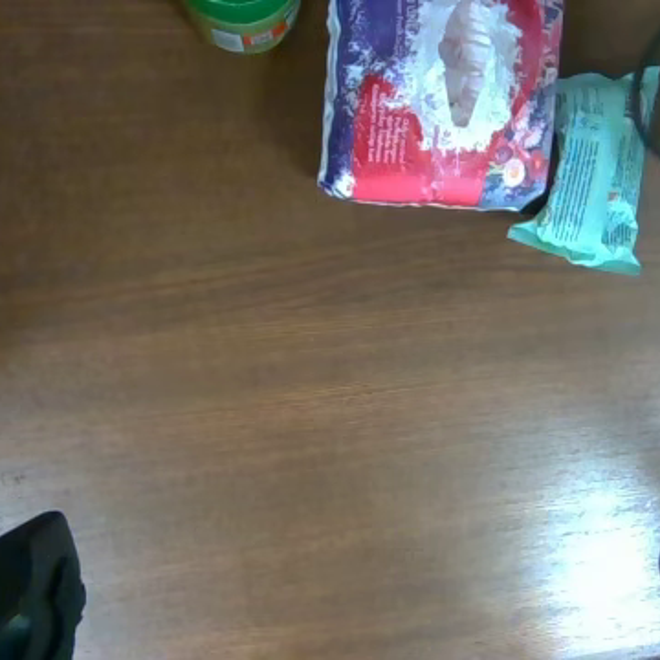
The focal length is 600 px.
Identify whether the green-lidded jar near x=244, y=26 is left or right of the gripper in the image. Left
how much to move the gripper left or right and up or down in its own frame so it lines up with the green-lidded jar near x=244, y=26 Left 2.6 inches, up 3.1 inches
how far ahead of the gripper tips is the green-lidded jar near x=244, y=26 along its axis 10.3 inches
